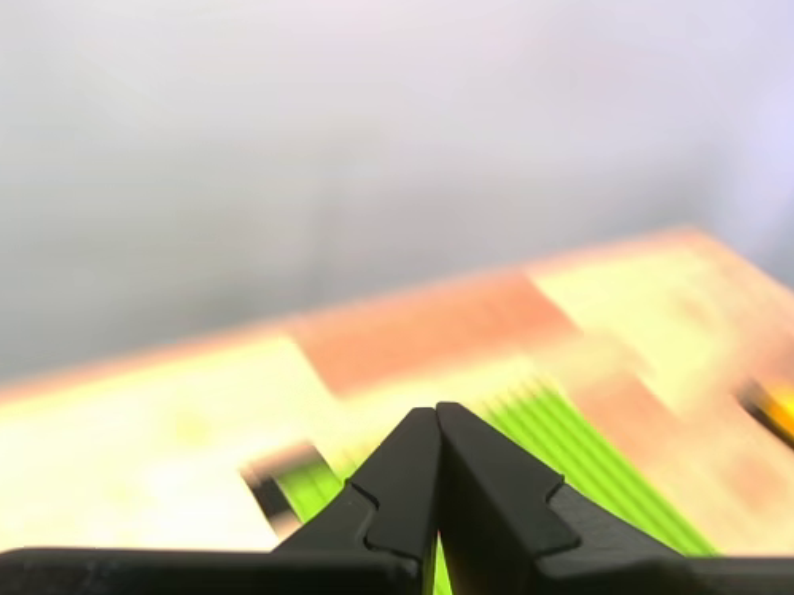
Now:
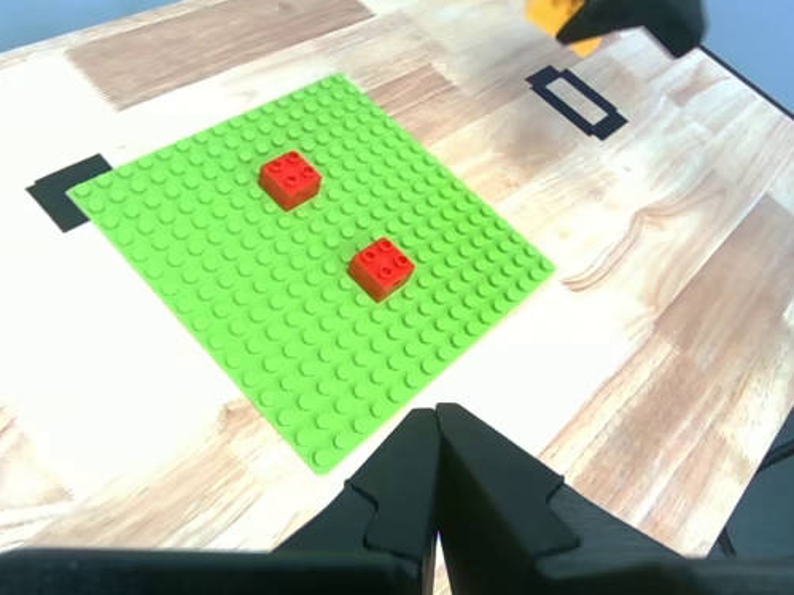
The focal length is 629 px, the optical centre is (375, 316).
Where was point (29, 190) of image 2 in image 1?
[240, 471]
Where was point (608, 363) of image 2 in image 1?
out of view
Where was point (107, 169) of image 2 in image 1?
[317, 458]
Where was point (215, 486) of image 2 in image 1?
out of view
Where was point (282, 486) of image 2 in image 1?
out of view
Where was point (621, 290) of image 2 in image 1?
out of view
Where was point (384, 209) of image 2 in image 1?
hidden
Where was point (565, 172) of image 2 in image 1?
out of view
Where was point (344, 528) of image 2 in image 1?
on the gripper
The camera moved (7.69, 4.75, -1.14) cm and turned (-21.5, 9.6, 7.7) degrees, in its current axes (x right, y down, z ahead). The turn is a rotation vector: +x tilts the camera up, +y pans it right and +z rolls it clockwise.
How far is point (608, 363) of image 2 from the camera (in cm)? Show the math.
Same point in image 1: out of view, so can't triangulate
Depth ~ 45.4 cm
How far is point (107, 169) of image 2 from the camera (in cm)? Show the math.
Same point in image 1: (317, 458)
Lens distortion: small
Corrected for the turn = (317, 458) rotated by (21.5, -9.6, -7.7) degrees = (213, 234)
Shift in x = 213 - 107 = 106 px
Pixels from centre = 213 - 375 = -162 px
Depth = (focal length * move right - pixels from centre * move ahead) / shift = (629 * 7.69 - (-162) * (-1.14)) / 106 = (4837.01 - 184.68) / 106 = 4652.33 / 106 = 43.9 cm
